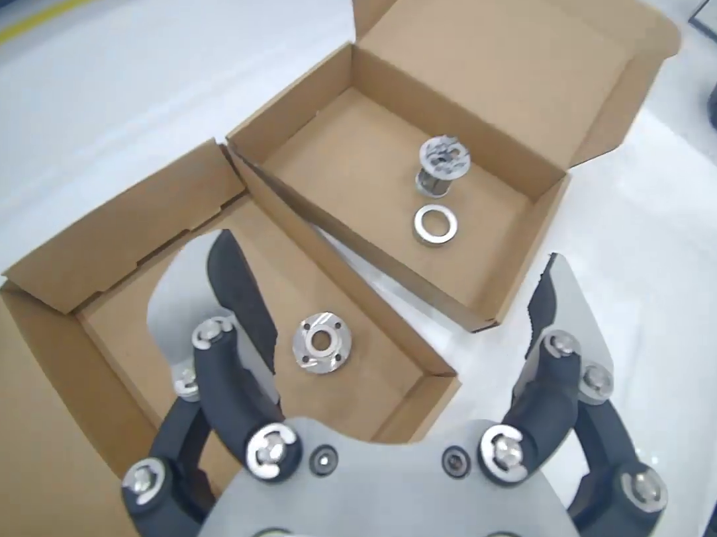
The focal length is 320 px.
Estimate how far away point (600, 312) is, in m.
0.364
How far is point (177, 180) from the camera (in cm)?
27.9
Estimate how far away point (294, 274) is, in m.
0.330
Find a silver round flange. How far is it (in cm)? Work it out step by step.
Position in the image: (322, 342)
Edges: (294, 356), (350, 331)
Apparent size = sqrt((350 - 294)**2 + (356 - 331)**2) = 61 px
Physical size ~ 5.8 cm
Distance = focal length * physical size / apparent size = 320 * 5.8 / 61 = 30.4 cm
